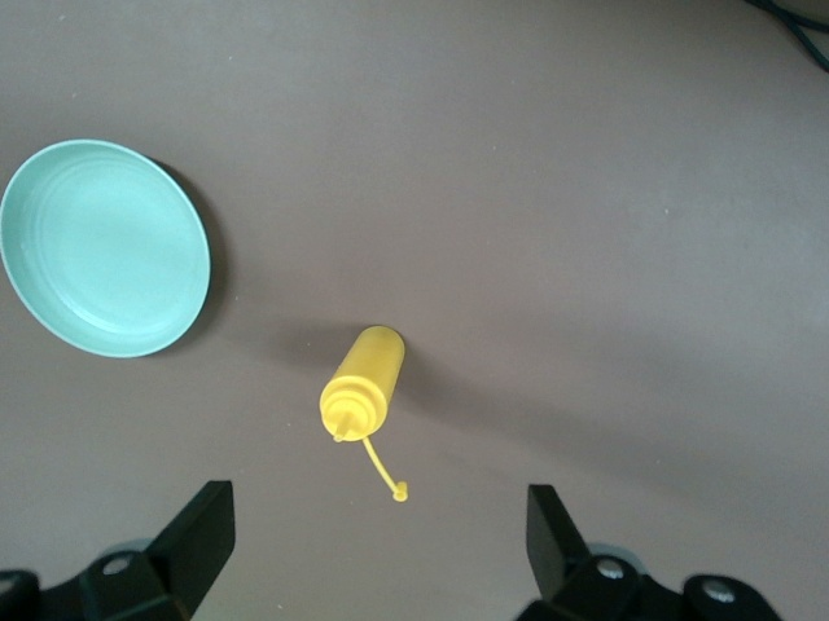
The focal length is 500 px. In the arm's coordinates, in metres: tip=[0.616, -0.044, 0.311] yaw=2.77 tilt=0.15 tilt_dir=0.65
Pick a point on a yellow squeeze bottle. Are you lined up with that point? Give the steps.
Yellow squeeze bottle: at (355, 400)
Spot straight below the gripper: (427, 297)
Gap right in the image ≈ -0.042 m
Gap up in the image ≈ -0.040 m
Image right, in the arm's axes = (cos(yaw), sin(yaw)) = (cos(2.77), sin(2.77)) = (-0.932, 0.363)
Image up, in the arm's axes = (-sin(yaw), cos(yaw)) = (-0.363, -0.932)
Move = gap right * image right + gap up * image up = -0.042 * (-0.932, 0.363) + (-0.040) * (-0.363, -0.932) = (0.054, 0.022) m
Goal = tip + move = (0.616, -0.044) + (0.054, 0.022) = (0.670, -0.022) m
Distance to move = sqrt(0.054^2 + 0.022^2) = 0.058 m
Lined up (within 0.02 m)? 0.058 >= 0.02, so no
